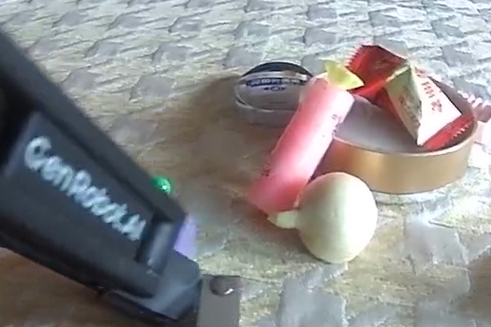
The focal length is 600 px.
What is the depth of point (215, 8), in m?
0.394
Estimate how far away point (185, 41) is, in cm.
35.0
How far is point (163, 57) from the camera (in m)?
0.334
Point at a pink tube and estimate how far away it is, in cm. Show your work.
Pixel: (305, 141)
Endpoints: (263, 211), (335, 85)
Span in pixels = √((335 - 263)² + (211 - 85)²) = 145 px
True span ≈ 5.1 cm
Depth = focal length · true span / span in pixels = 600 · 5.1 / 145 = 21.1 cm
